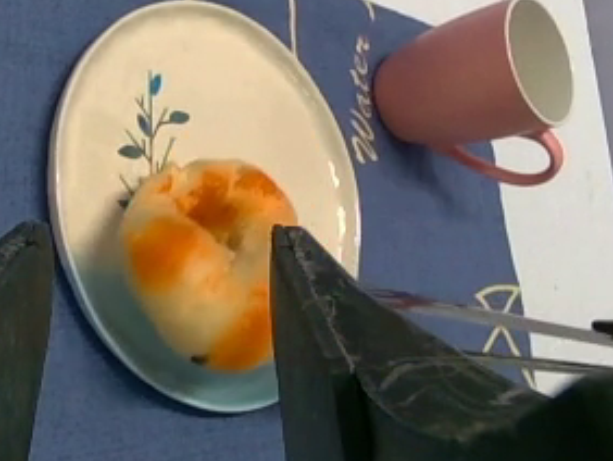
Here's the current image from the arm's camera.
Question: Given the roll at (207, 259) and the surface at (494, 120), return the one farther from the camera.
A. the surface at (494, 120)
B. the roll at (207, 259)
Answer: A

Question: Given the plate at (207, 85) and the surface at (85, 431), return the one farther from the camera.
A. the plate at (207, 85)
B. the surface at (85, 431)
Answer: A

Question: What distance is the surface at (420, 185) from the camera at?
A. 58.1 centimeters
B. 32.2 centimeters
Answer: A

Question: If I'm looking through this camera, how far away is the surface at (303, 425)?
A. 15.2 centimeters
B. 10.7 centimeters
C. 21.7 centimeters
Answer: B

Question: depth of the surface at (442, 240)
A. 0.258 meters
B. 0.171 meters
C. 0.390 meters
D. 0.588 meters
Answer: D

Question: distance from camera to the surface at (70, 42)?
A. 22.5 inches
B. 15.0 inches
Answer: B

